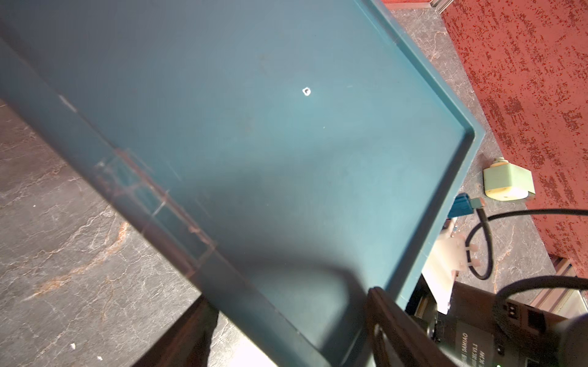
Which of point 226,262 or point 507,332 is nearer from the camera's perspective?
point 226,262

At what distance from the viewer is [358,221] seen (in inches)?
4.19

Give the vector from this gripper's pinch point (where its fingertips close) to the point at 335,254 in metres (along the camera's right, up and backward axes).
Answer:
(0.021, 0.018, -0.003)

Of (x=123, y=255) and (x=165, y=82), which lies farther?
(x=123, y=255)

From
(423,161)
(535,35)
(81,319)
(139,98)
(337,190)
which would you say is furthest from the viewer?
(535,35)

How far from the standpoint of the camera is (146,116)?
0.258 feet

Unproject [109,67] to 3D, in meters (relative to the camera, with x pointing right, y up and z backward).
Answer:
(-0.068, 0.040, -0.077)

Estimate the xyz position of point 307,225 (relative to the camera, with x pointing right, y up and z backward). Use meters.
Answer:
(0.007, -0.019, -0.097)

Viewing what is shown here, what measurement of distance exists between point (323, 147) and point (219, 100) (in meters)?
0.055

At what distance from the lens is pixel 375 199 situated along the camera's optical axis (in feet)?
0.371

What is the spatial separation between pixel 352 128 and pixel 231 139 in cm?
6.8

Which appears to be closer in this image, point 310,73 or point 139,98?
point 139,98

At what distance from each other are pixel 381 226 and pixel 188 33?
0.128 m

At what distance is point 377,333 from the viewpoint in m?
0.086

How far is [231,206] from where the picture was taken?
86 mm

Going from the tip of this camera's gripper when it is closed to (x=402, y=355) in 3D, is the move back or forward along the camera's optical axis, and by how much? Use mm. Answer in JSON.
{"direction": "back", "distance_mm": 29}

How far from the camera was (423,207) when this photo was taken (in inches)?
4.90

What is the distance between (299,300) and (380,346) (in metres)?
0.036

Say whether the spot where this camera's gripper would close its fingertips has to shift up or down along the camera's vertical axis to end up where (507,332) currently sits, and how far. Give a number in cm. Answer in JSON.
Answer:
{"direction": "down", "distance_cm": 5.6}

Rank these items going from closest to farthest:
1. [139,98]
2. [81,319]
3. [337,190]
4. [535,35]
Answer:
[139,98], [337,190], [81,319], [535,35]

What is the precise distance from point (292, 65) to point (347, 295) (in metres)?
0.113

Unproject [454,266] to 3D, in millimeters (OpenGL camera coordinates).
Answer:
(157, -76, -198)

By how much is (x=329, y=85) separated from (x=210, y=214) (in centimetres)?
9.2

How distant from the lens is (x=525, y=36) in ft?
1.589

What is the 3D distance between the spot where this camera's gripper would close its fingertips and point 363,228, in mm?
48

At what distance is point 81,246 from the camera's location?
0.238 meters

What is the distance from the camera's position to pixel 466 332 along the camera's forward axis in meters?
0.170
